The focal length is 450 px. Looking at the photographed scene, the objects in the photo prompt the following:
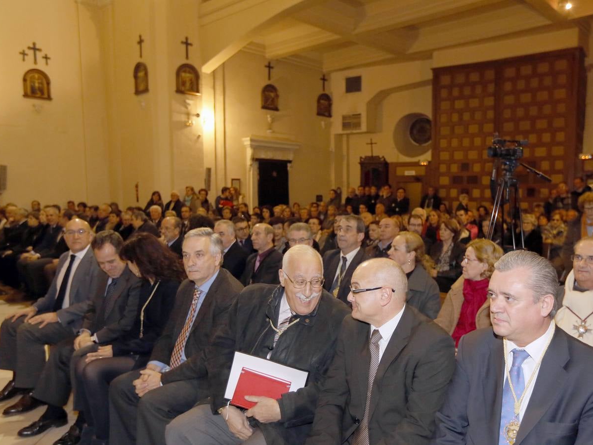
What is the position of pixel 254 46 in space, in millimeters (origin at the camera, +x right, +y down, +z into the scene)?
(-1148, -4854, 12315)

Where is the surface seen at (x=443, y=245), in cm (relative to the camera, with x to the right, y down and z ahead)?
(173, 28, 521)

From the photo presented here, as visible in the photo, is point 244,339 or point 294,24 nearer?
point 244,339

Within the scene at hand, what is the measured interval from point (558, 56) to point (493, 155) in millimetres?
8463

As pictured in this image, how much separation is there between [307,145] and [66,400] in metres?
11.5

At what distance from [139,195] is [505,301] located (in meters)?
10.6

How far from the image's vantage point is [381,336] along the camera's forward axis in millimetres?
1832

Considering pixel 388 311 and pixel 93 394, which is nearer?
pixel 388 311

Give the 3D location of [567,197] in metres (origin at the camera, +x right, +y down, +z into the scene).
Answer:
(5.44, -0.50, 8.88)

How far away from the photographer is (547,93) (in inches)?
407

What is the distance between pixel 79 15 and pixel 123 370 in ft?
37.3

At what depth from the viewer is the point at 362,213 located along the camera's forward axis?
8.01 m

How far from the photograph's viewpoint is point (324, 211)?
9.74 metres

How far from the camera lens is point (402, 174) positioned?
13377 millimetres

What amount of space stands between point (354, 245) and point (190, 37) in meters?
8.31

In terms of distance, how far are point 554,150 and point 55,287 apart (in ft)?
34.8

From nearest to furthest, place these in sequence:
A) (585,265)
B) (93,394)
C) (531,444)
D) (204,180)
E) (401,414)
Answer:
(531,444)
(401,414)
(585,265)
(93,394)
(204,180)

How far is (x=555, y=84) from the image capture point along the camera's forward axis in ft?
33.4

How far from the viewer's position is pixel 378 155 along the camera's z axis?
44.9ft

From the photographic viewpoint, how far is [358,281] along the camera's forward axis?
5.93 feet

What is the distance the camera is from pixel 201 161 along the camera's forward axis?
1075 centimetres

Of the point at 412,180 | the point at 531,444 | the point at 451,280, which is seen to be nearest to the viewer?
the point at 531,444
